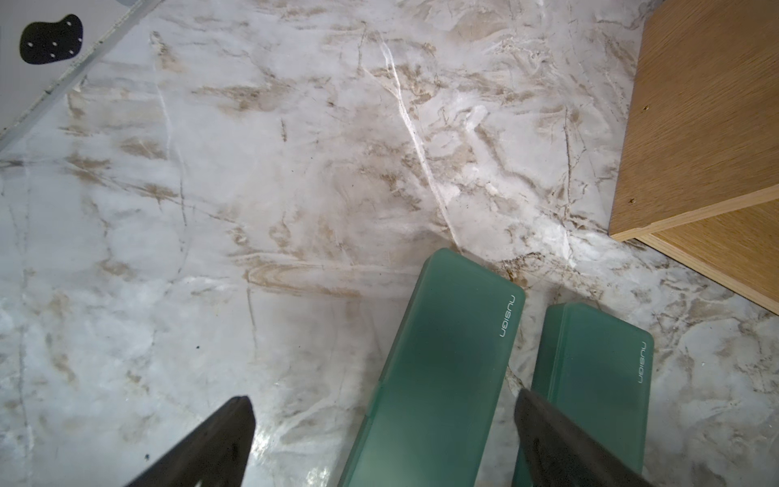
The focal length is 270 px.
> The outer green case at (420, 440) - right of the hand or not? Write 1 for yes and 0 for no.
1
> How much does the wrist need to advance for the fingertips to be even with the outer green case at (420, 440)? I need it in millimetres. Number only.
29
